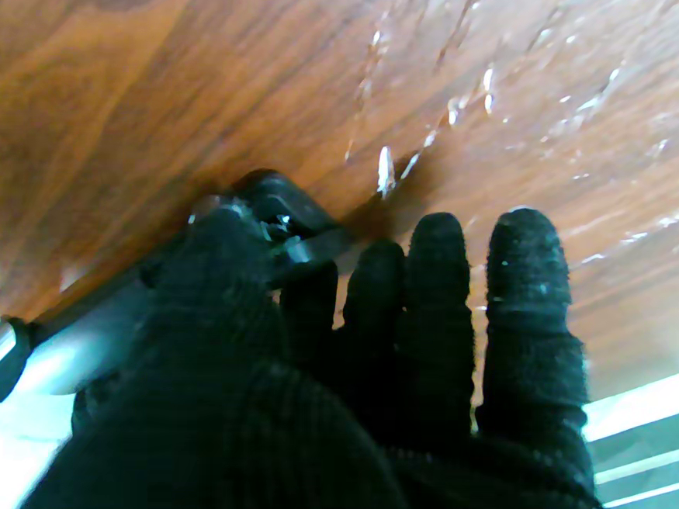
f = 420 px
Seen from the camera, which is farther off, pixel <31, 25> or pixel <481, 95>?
Pixel <481, 95> is further away.
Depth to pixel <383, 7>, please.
9.8cm, roughly.
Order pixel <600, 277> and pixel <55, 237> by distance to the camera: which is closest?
pixel <55, 237>
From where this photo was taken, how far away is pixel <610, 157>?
That's 15.7cm.
